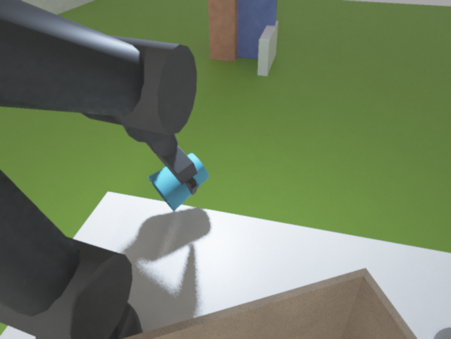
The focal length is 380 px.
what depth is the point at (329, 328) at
Approx. 15.4 inches.
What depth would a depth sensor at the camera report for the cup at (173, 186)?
Approx. 25.4 inches.
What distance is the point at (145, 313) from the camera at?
Approx. 22.0 inches.
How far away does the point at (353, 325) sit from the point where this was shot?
Approx. 15.1 inches.
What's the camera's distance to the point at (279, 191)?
Approx. 66.9 inches.
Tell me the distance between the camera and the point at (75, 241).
Approx. 16.4 inches.
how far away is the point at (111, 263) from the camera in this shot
Approx. 15.7 inches.
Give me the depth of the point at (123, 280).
Approx. 17.0 inches.
